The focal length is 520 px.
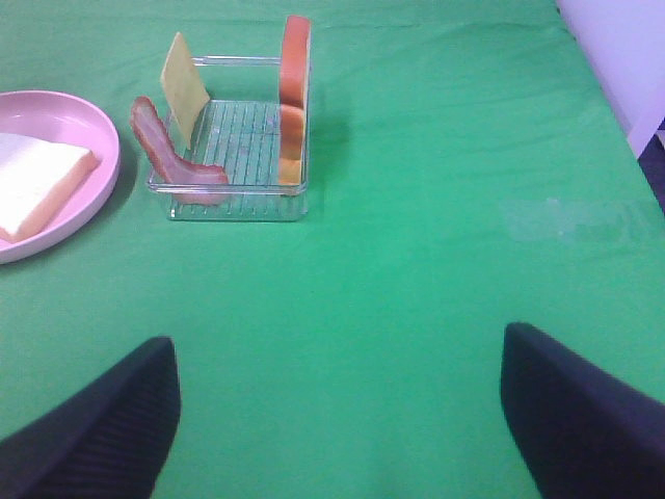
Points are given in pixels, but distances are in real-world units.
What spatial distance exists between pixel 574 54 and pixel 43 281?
61.8cm

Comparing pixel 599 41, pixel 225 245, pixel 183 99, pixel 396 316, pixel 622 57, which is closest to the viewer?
pixel 396 316

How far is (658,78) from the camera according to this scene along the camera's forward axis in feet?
1.672

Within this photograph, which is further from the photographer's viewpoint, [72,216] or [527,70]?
[527,70]

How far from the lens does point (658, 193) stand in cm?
49.5

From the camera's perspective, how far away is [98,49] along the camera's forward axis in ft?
2.017

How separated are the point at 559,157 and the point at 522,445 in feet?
1.513

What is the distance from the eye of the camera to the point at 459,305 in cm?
40.6

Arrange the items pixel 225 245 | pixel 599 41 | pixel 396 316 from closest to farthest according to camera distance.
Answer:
pixel 396 316, pixel 225 245, pixel 599 41

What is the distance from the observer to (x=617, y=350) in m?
0.384

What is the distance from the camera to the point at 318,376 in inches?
14.41

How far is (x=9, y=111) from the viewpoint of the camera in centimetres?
51.9

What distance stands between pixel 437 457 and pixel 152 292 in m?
0.240

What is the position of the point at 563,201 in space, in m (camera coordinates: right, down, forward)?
(0.212, -0.028, 0.480)

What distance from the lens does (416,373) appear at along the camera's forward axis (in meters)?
0.370

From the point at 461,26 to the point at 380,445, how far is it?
538 mm

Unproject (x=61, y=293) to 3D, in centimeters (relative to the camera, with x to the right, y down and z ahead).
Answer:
(-20.8, 4.8, 40.4)

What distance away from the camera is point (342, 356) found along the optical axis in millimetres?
376

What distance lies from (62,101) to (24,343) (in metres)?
0.256

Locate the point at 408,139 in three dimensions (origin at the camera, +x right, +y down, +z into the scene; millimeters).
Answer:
(78, -94, 531)

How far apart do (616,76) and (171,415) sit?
24.13 inches

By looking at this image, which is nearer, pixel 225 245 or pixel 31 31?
pixel 225 245

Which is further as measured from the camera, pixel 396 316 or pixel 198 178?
pixel 198 178
